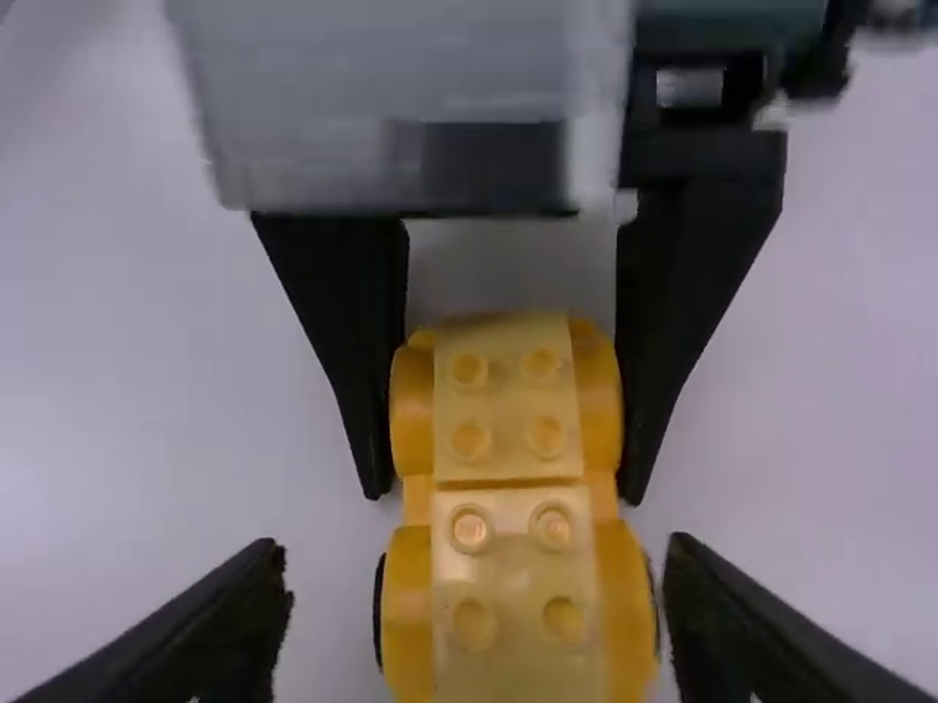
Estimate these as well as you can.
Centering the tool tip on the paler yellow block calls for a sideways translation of 0.3 inches to the right.
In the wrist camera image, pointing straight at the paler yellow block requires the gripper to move down.
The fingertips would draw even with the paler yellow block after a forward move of 0.3 inches.
